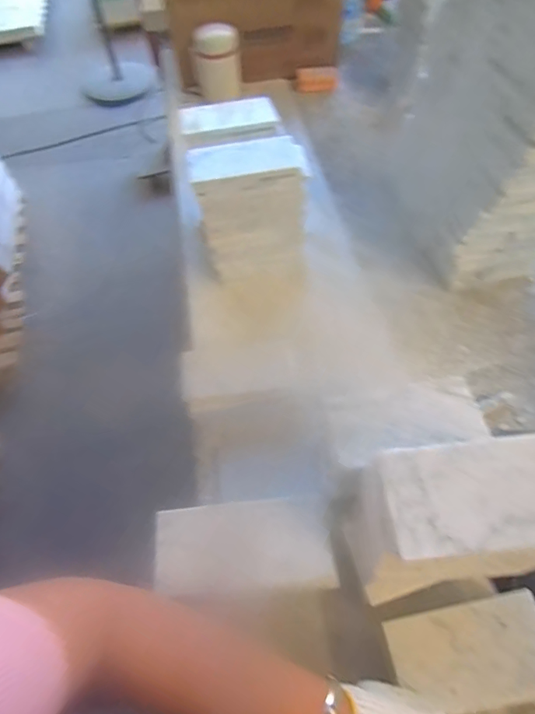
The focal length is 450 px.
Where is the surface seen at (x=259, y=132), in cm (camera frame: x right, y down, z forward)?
(-1.3, -36.3, 73.2)

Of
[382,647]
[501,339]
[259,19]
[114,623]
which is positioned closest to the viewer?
[114,623]

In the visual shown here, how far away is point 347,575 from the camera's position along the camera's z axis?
17.50 inches

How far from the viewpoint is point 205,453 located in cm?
62.6

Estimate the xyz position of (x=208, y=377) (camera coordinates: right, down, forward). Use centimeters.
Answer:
(-8.4, 3.0, 64.9)

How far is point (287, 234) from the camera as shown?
71.8 cm

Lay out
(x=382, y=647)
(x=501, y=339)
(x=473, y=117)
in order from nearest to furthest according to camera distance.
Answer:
(x=382, y=647), (x=473, y=117), (x=501, y=339)

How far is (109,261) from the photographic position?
6.542ft

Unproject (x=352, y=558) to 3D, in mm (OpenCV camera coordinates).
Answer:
(85, 200, 450)

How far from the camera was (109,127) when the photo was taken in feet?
7.897

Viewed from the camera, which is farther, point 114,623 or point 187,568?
point 187,568

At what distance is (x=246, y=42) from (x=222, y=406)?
0.870 m

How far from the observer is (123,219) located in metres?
1.999

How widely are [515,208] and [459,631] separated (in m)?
0.542

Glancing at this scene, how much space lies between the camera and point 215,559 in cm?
43.2

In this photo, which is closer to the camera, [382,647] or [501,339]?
[382,647]

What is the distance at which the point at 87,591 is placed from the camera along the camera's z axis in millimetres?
330

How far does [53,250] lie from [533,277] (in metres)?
1.883

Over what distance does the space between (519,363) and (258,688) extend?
58.3 centimetres

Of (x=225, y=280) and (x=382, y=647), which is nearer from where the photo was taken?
(x=382, y=647)

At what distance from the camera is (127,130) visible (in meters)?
2.321

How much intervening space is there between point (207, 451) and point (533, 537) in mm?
417

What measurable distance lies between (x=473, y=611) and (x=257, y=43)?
115.2 cm
